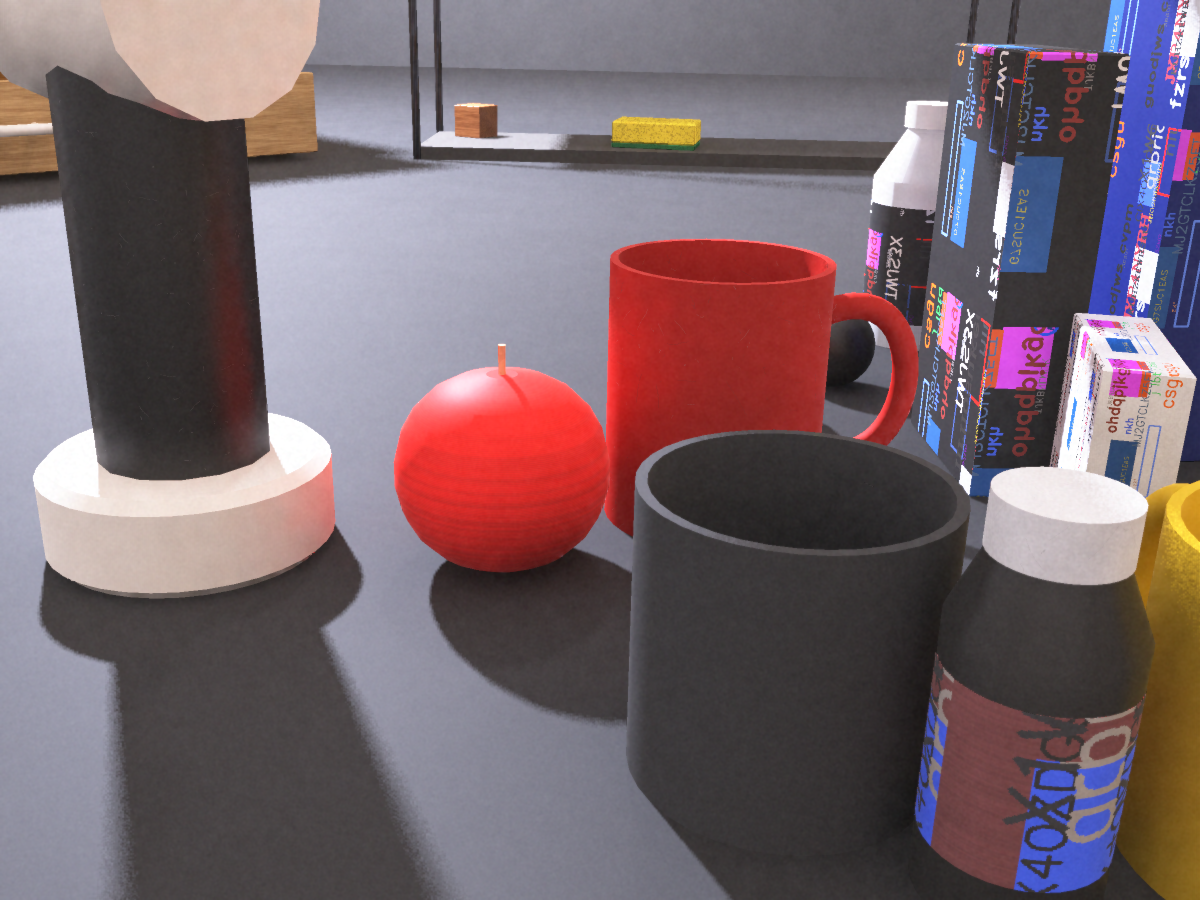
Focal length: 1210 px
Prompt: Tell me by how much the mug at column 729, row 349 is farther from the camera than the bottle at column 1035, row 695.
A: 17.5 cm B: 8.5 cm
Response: A

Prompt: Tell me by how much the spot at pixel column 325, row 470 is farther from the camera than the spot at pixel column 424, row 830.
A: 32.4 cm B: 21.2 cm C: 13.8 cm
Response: C

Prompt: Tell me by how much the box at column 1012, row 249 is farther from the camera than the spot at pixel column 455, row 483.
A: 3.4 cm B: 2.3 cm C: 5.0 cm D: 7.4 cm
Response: D

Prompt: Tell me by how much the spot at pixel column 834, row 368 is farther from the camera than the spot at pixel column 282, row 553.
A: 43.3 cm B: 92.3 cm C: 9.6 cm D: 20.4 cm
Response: D

